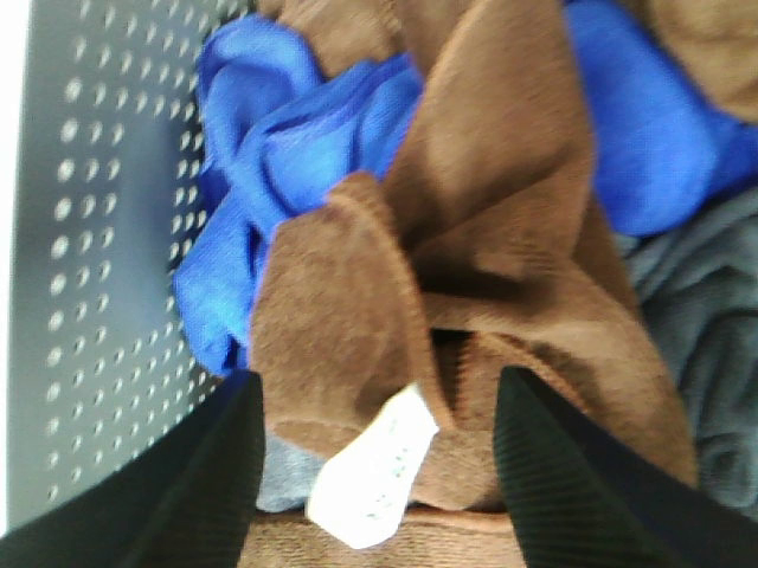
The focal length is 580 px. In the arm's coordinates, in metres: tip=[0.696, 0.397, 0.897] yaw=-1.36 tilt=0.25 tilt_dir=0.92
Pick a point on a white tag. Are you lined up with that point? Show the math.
White tag: pixel (378, 468)
Spot straight below the gripper: (381, 397)
Error right in the picture ≈ 0.000 m
Error up in the picture ≈ -0.014 m
Picture right, in the arm's axes = (cos(yaw), sin(yaw)) = (cos(-1.36), sin(-1.36)) = (0.209, -0.978)
Picture up, in the arm's axes = (-sin(yaw), cos(yaw)) = (0.978, 0.209)
Move = error right × picture right + error up × picture up = 0.000 × (0.209, -0.978) + (-0.014) × (0.978, 0.209) = (-0.014, -0.003) m
Goal = tip + move = (0.696, 0.397) + (-0.014, -0.003) = (0.682, 0.394) m
Distance to move = √((-0.014)² + (-0.003)²) = 0.014 m
Lined up (within 0.02 m)? 0.014 < 0.02, so yes
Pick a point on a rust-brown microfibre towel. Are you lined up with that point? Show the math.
Rust-brown microfibre towel: pixel (498, 237)
Spot straight below the gripper: (381, 397)
Error right in the picture ≈ 0.025 m
Error up in the picture ≈ 0.031 m
Picture right, in the arm's axes = (cos(yaw), sin(yaw)) = (cos(-1.36), sin(-1.36)) = (0.209, -0.978)
Picture up, in the arm's axes = (-sin(yaw), cos(yaw)) = (0.978, 0.209)
Move = error right × picture right + error up × picture up = 0.025 × (0.209, -0.978) + 0.031 × (0.978, 0.209) = (0.036, -0.018) m
Goal = tip + move = (0.696, 0.397) + (0.036, -0.018) = (0.732, 0.379) m
Distance to move = √(0.036² + (-0.018)²) = 0.040 m
Lined up (within 0.02 m)? 0.040 ≥ 0.02, so no
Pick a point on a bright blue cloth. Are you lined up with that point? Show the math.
Bright blue cloth: pixel (296, 131)
Spot straight below the gripper: (381, 397)
Error right in the picture ≈ -0.035 m
Error up in the picture ≈ 0.059 m
Picture right, in the arm's axes = (cos(yaw), sin(yaw)) = (cos(-1.36), sin(-1.36)) = (0.209, -0.978)
Picture up, in the arm's axes = (-sin(yaw), cos(yaw)) = (0.978, 0.209)
Move = error right × picture right + error up × picture up = -0.035 × (0.209, -0.978) + 0.059 × (0.978, 0.209) = (0.050, 0.047) m
Goal = tip + move = (0.696, 0.397) + (0.050, 0.047) = (0.746, 0.444) m
Distance to move = √(0.050² + 0.047²) = 0.069 m
Lined up (within 0.02 m)? 0.069 ≥ 0.02, so no
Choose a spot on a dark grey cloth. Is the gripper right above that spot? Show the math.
Dark grey cloth: pixel (700, 331)
Spot straight below the gripper: (381, 397)
Error right in the picture ≈ 0.095 m
Error up in the picture ≈ -0.004 m
Picture right, in the arm's axes = (cos(yaw), sin(yaw)) = (cos(-1.36), sin(-1.36)) = (0.209, -0.978)
Picture up, in the arm's axes = (-sin(yaw), cos(yaw)) = (0.978, 0.209)
Move = error right × picture right + error up × picture up = 0.095 × (0.209, -0.978) + (-0.004) × (0.978, 0.209) = (0.016, -0.094) m
Goal = tip + move = (0.696, 0.397) + (0.016, -0.094) = (0.712, 0.303) m
Distance to move = √(0.016² + (-0.094)²) = 0.095 m
Lined up (within 0.02 m)? 0.095 ≥ 0.02, so no
